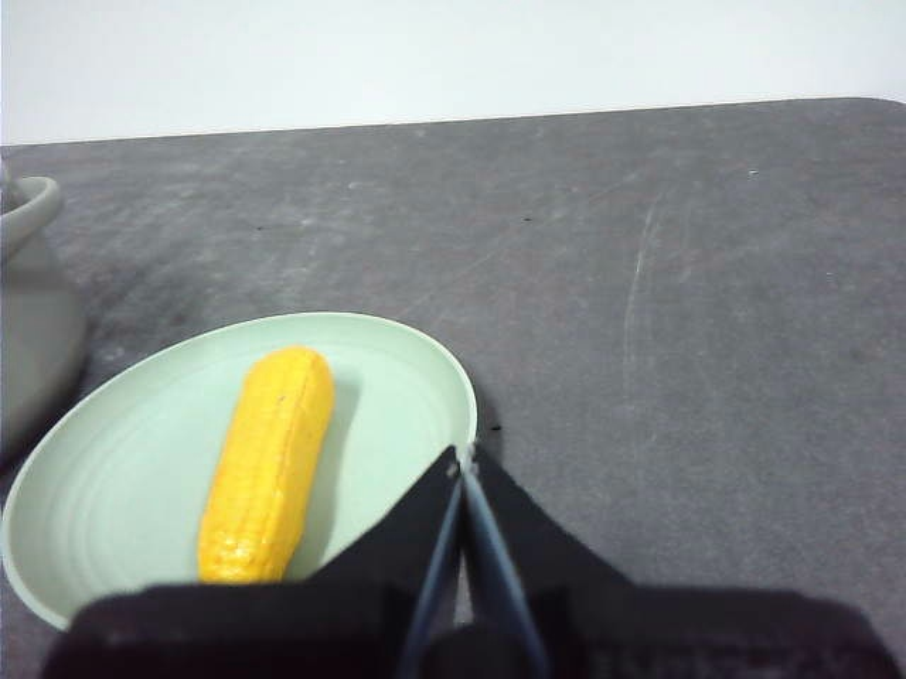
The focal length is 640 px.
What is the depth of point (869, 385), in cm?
31.6
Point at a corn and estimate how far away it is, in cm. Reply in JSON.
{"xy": [252, 522], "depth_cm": 23.3}
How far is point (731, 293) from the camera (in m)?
0.395
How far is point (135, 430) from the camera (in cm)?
32.6
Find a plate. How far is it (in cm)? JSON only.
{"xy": [105, 505], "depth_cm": 28.9}
